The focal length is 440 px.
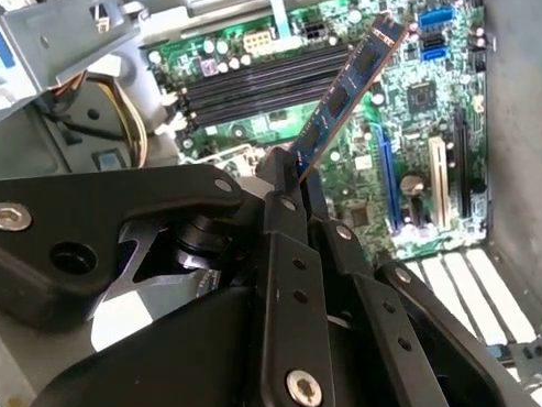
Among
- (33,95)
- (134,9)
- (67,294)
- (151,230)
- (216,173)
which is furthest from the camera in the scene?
(134,9)

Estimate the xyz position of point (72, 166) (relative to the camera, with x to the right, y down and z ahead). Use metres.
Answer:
(-0.176, -0.033, 0.384)

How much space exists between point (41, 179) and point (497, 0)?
306mm

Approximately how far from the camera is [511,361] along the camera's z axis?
0.298 metres

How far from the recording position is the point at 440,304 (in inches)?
4.46

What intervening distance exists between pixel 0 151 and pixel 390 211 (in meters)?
0.313

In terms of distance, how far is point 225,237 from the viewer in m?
0.110

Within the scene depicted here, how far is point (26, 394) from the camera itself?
0.060 m

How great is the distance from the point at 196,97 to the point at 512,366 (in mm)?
298

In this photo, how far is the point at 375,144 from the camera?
1.167 feet

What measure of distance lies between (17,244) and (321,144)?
103 millimetres

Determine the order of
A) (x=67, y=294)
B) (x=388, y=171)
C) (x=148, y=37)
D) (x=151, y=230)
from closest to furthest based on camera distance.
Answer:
(x=67, y=294) → (x=151, y=230) → (x=148, y=37) → (x=388, y=171)

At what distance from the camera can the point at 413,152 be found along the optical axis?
14.13 inches

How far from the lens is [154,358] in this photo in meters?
0.065

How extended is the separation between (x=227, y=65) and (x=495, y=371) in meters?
0.279

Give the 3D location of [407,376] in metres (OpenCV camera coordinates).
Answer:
(0.023, 0.029, 0.074)

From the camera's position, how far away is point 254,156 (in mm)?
361

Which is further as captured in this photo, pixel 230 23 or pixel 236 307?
pixel 230 23

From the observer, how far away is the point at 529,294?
34.2 cm

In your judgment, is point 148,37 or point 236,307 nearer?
point 236,307

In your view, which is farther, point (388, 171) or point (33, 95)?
point (388, 171)

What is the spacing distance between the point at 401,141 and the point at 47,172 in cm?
29.4

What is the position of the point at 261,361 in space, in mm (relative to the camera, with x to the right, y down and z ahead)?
(-1, 24, 66)
